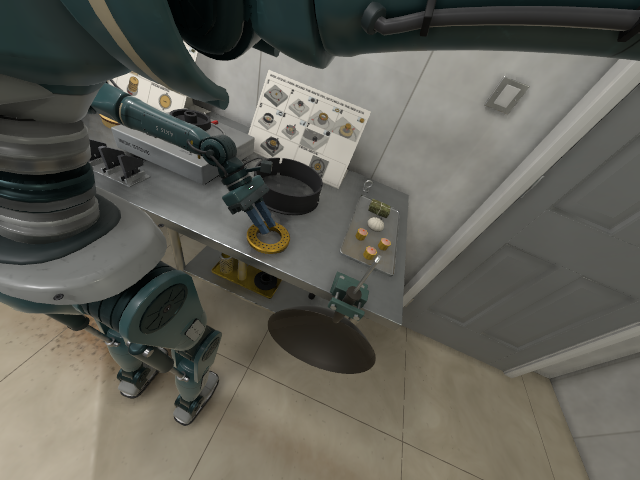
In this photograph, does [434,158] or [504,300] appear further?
[504,300]

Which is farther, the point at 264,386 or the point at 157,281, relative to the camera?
the point at 264,386

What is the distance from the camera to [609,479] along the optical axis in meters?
1.128

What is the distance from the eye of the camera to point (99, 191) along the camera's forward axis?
37.4 cm

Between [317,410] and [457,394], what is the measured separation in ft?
2.698

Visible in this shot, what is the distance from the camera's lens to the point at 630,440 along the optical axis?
1117mm

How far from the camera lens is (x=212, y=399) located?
3.285 feet

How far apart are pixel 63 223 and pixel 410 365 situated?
1550 millimetres

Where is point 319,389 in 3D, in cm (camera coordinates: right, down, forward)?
(-0.2, 73.2, 113.8)

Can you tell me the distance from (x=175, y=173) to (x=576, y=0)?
85.0 cm

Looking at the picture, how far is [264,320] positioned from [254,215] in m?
0.902

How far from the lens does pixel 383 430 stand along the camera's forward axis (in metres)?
1.093

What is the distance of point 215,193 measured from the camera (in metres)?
0.715

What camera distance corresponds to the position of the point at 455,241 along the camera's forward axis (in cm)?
102.5

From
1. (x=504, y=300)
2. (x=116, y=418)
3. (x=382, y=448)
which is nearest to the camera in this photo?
(x=116, y=418)

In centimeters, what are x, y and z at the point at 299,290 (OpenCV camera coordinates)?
(-10.1, 24.9, 114.4)

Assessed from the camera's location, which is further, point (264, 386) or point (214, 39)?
point (264, 386)

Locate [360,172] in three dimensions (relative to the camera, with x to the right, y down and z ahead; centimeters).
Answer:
(18.8, -31.4, 108.0)

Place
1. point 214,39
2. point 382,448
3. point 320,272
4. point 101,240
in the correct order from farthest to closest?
point 382,448, point 320,272, point 101,240, point 214,39

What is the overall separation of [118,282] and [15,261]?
0.100 metres

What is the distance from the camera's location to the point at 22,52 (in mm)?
161

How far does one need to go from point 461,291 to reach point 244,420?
118.0 centimetres

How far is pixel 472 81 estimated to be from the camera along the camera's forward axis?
0.771m
